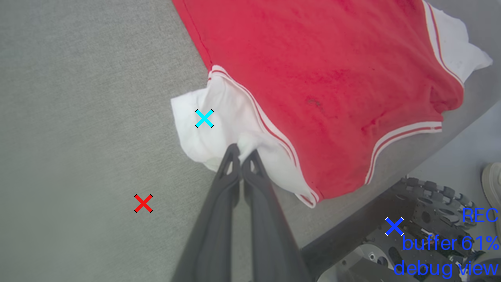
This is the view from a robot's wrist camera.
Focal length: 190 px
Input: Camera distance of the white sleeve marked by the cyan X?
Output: 166 millimetres
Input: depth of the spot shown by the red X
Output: 166 millimetres
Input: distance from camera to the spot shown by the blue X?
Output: 432 millimetres
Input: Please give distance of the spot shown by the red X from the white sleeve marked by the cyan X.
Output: 92 millimetres
